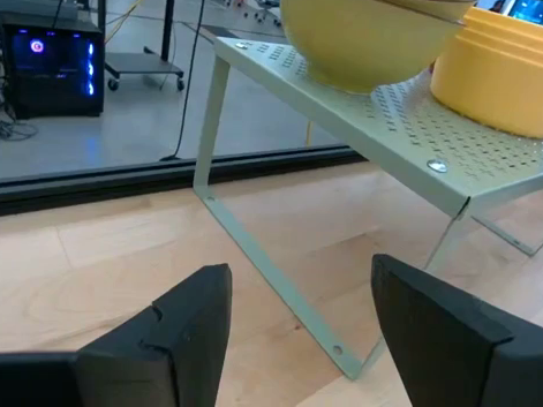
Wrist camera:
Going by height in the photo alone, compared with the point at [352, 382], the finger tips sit higher.
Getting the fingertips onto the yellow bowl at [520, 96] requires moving 155 mm to the right, 39 mm up and 152 mm forward.
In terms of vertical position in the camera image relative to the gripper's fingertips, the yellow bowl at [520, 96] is further up.
